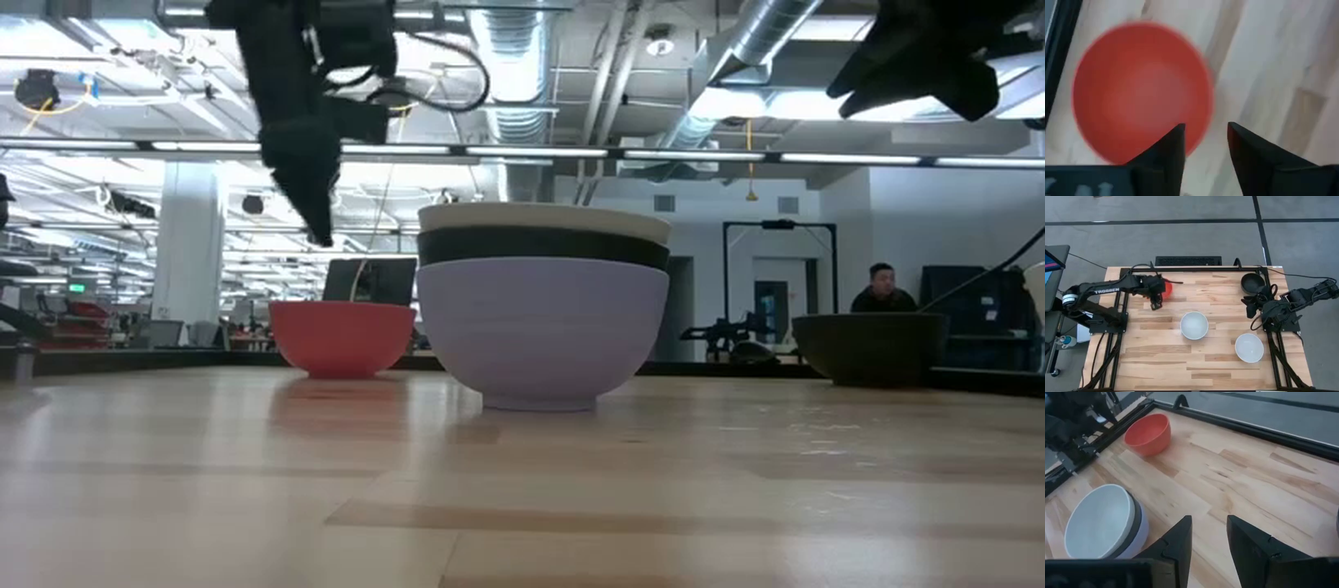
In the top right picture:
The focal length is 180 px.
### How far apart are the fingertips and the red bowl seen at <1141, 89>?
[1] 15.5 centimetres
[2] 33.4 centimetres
1

